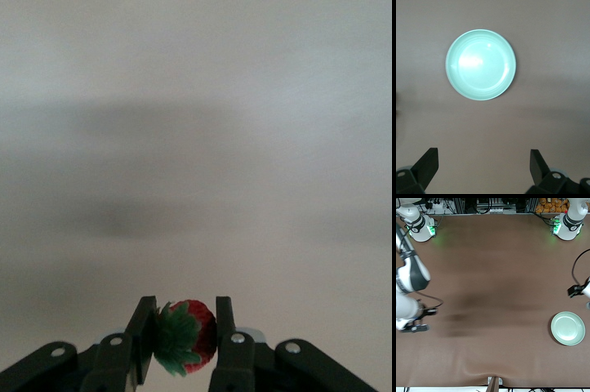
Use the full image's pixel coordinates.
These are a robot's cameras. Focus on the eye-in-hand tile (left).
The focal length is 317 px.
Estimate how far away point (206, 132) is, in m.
0.302
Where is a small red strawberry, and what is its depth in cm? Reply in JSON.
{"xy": [188, 337], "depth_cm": 13.7}
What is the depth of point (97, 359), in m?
0.105
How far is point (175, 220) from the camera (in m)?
0.328
